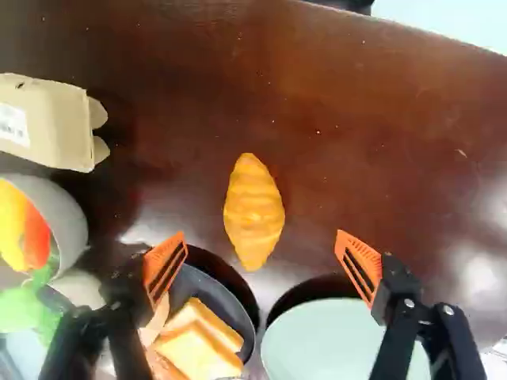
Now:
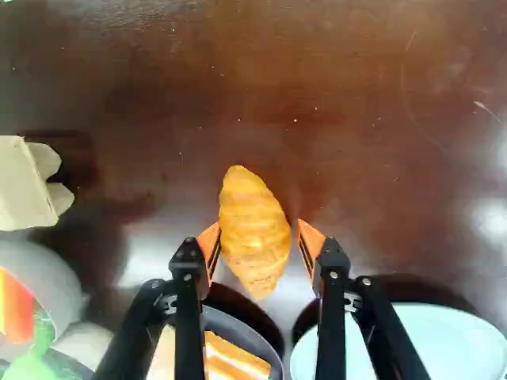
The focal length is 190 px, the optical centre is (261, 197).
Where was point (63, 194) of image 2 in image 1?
[101, 147]
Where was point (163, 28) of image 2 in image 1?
[231, 34]
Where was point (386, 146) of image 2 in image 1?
[382, 168]
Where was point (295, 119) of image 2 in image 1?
[318, 131]
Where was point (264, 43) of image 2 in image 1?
[307, 67]
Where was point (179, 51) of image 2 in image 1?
[238, 55]
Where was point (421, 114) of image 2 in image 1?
[414, 149]
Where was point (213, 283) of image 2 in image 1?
[212, 255]
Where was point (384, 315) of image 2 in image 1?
on the gripper
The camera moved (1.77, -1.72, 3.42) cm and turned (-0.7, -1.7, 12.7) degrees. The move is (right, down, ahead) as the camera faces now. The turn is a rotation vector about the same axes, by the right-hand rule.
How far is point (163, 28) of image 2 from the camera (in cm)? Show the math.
Same point in image 1: (231, 34)
Lens distortion: small
With the camera's turn undone = (231, 34) rotated by (0.7, 1.7, -12.7) degrees = (201, 41)
Parallax in x = 201 - 163 = 38 px
Pixels from centre = 201 - 261 = -60 px
Depth = (focal length * move right - pixels from centre * move ahead) / parallax = (190 * 1.77 - (-60) * 3.42) / 38 = (336.3 - (-205.2)) / 38 = 541.5 / 38 = 14.2 cm
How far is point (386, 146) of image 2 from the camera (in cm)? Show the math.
Same point in image 1: (382, 168)
Lens distortion: small
With the camera's turn undone = (382, 168) rotated by (0.7, 1.7, -12.7) degrees = (381, 138)
Parallax in y = 138 - 146 = -8 px, too small to triangulate
Depth ~ 15.0 cm
